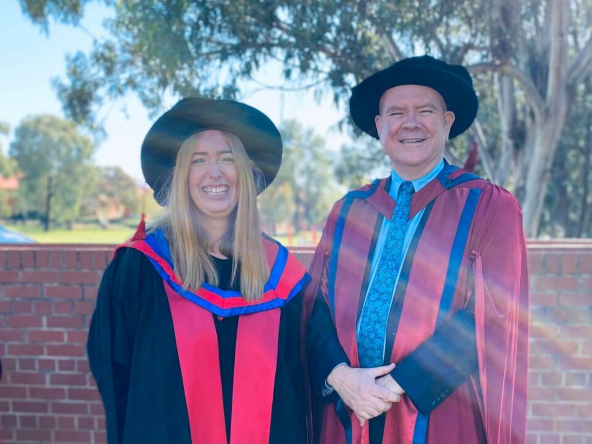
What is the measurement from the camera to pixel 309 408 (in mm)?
2355

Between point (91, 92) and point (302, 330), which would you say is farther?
point (91, 92)

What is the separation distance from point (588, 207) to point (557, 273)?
65.3 feet

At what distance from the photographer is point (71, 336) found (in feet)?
10.7

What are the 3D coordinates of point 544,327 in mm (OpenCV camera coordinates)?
(1451, 617, 3027)

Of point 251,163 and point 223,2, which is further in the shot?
point 223,2

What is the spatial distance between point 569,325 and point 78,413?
9.92 feet

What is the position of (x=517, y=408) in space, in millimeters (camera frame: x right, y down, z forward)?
(856, 721, 2006)

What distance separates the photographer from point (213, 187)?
2158mm

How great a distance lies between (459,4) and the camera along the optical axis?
4.89 meters

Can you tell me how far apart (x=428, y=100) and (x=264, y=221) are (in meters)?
0.95

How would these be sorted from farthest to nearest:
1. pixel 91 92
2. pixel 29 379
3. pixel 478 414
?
pixel 91 92 → pixel 29 379 → pixel 478 414

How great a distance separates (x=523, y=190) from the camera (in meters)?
6.98

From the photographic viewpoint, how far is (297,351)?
87.9 inches

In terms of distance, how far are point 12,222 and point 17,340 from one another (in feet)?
218

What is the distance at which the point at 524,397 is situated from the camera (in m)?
2.01

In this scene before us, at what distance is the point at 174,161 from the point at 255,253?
21.4 inches

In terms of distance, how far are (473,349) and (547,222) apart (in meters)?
19.4

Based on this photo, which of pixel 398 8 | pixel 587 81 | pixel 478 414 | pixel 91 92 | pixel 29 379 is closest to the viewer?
pixel 478 414

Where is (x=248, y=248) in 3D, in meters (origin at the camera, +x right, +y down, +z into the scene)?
(-0.20, 0.11, 2.18)

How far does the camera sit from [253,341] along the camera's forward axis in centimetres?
205

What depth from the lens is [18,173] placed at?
5675 cm

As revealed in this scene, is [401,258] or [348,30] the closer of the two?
[401,258]
